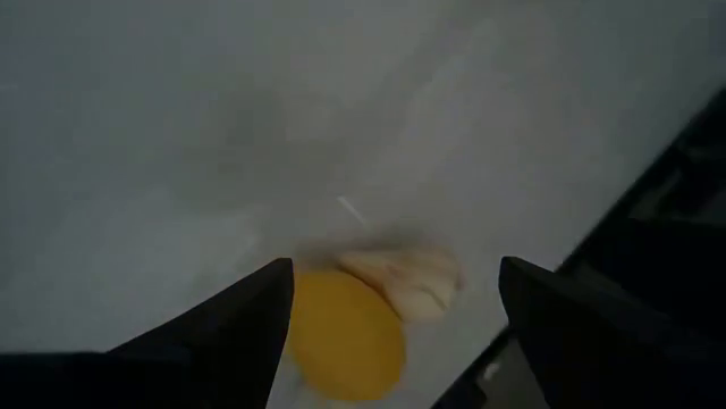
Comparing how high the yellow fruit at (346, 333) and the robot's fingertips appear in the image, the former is lower.
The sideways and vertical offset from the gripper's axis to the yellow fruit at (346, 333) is 0.020 metres left and 0.065 metres down.
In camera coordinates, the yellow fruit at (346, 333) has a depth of 0.182 metres.
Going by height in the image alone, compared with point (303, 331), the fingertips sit higher.
